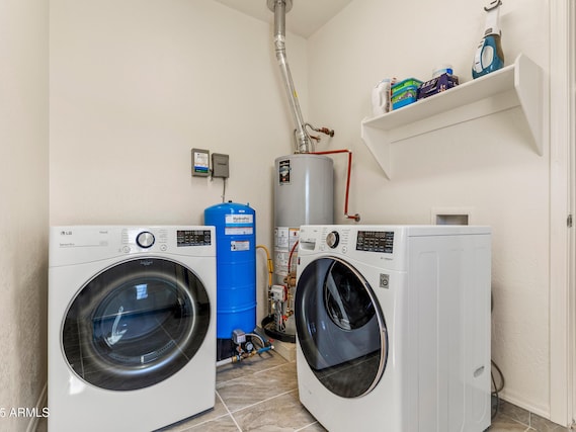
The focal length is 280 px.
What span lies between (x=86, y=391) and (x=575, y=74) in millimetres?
2294

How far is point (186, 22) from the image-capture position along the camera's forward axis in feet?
6.70

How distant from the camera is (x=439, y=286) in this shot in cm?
94

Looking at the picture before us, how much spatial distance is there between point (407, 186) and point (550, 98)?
761 mm

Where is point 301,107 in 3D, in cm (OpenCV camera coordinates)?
(13, -99, 257)

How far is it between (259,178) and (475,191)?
150 cm

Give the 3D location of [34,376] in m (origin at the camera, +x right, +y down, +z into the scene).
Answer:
(-1.08, 0.69, 1.26)

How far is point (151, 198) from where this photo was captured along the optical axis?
1899 millimetres

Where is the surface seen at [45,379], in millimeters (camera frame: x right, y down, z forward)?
(-1184, 802, 1438)

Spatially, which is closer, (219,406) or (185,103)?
(219,406)

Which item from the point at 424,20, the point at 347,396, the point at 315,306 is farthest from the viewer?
the point at 424,20

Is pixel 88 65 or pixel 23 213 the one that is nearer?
pixel 23 213

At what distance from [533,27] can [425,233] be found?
1.11 meters

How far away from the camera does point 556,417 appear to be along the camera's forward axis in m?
1.08

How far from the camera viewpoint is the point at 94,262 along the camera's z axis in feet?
3.63

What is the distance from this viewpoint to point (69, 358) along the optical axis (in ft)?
3.53

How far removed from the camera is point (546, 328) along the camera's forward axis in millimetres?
1121

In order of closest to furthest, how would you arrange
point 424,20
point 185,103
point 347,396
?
point 347,396 → point 424,20 → point 185,103

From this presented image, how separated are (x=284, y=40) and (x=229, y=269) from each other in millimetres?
1831

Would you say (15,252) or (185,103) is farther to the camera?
(185,103)

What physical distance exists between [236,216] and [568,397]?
1.77 meters

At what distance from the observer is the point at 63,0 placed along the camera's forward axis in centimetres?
169

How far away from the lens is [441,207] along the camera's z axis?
4.94 feet
